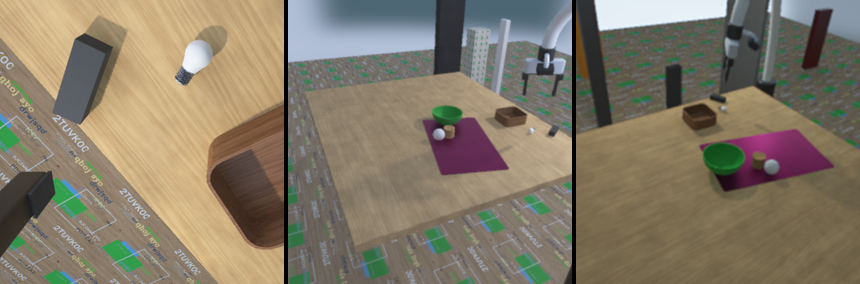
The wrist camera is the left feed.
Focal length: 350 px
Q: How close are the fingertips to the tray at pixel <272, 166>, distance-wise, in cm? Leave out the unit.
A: 18.7
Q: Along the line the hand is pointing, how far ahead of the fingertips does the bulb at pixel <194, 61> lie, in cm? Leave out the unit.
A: 13.4
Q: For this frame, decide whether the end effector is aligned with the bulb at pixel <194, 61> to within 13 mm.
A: No
